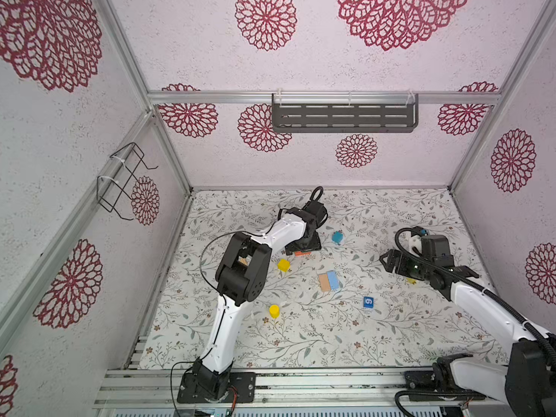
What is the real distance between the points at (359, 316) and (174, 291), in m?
0.61
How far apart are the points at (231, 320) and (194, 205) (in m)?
0.71
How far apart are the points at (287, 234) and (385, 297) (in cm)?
44.6
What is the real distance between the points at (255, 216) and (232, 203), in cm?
12.8
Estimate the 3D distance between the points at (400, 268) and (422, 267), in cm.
6.6
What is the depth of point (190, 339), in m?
0.84
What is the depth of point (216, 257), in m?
1.02
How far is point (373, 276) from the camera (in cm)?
97.2
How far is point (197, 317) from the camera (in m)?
0.88
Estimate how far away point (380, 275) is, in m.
0.97
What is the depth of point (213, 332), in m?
0.63
